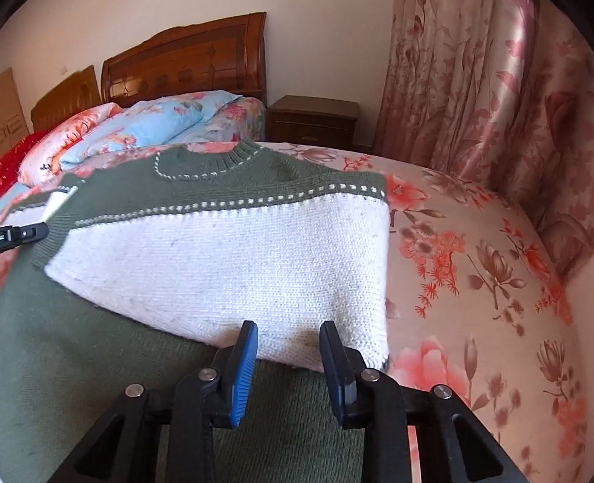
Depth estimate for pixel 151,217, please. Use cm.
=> The depth is 18.7 centimetres.
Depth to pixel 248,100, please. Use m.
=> Looks like 1.271 metres.
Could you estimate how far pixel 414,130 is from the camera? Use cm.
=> About 67.5 centimetres from the camera.
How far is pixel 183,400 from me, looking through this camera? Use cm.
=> 5.6 centimetres, roughly.
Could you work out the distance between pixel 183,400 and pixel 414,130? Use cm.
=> Close to 84.8 centimetres.
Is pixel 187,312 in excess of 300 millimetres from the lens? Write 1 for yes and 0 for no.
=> 0
